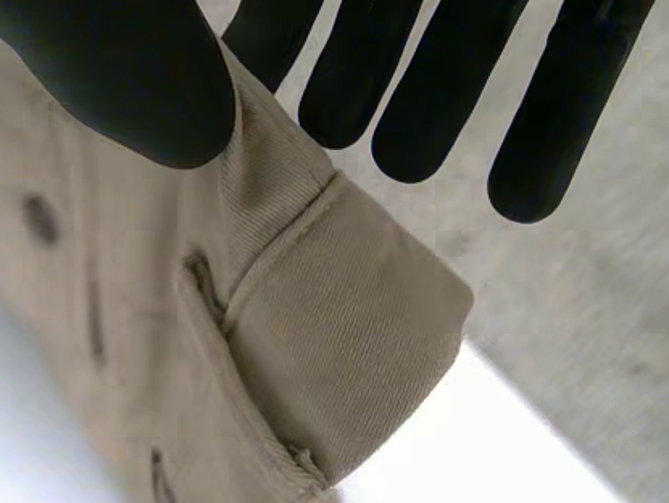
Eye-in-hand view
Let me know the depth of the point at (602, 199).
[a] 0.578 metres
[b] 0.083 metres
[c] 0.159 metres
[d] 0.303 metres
[a] 0.578 metres
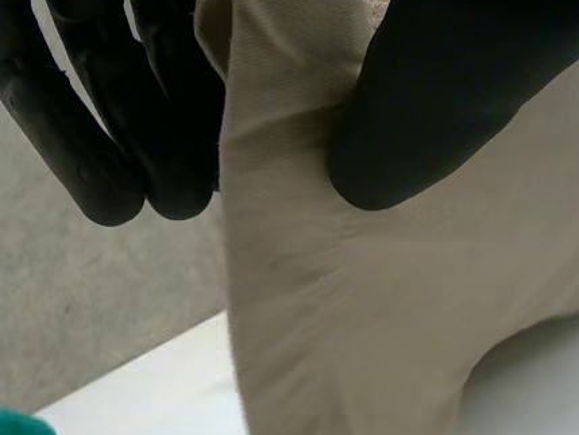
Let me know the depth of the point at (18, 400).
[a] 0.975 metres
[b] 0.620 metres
[b] 0.620 metres
